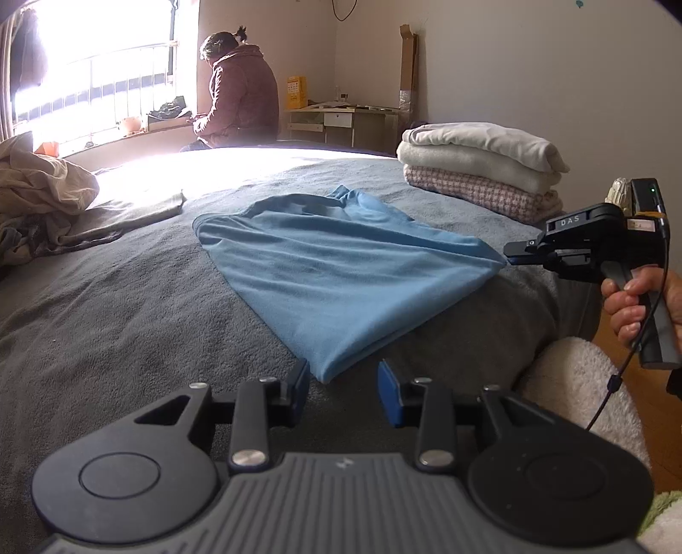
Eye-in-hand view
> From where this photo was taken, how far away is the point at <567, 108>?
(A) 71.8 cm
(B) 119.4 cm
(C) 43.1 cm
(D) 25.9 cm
(B) 119.4 cm
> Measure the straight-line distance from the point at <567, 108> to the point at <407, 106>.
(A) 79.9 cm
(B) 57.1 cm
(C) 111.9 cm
(C) 111.9 cm
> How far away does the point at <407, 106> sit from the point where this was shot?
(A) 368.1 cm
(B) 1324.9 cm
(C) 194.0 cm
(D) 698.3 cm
(C) 194.0 cm
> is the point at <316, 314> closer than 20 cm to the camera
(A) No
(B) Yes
(A) No
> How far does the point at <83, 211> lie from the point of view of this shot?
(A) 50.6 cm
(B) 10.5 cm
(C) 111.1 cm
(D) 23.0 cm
(A) 50.6 cm
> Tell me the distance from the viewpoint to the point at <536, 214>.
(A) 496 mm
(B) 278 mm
(A) 496 mm
